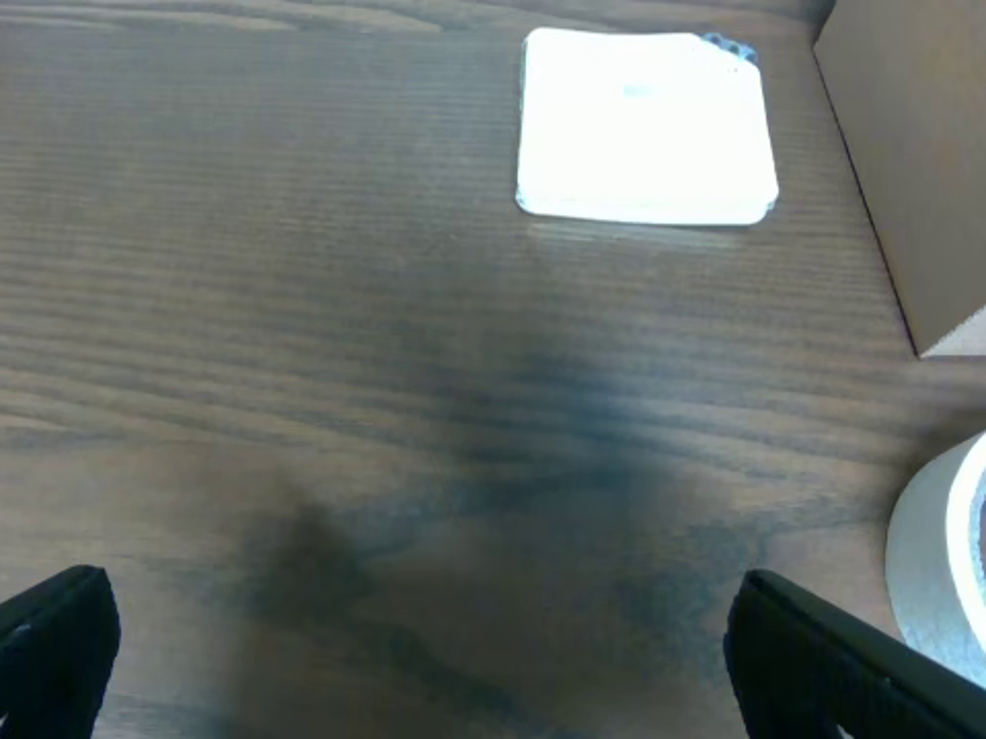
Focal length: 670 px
<question>which direction should the robot hand go, and how much, to face the pale tape roll at (941, 604) straight on
[meters] Round it. Digits only. Use signs: + is right and up.</question>
<answer>0.11, -0.04</answer>
<question>Exercise: find the lateral displacement from the fingertips to the box at (941, 68). [meters] Round it. Digits only. Use signs: + is right.</question>
<answer>0.15</answer>
<question>Suppose you drive the end effector forward by 0.3 m. Would you still come up short of the box at (941, 68)? (yes/no)</question>
<answer>no</answer>
<question>Teleop check: in the wrist view, should I jog up or down to line up with the box at (941, 68), and how far in meters? Round it. Digits only. Count up as positive.</question>
<answer>0.07</answer>
<question>How far ahead, along the approach direction, is the pale tape roll at (941, 604) from the gripper fingers in meters? Round it. Digits only.</question>
<answer>0.04</answer>
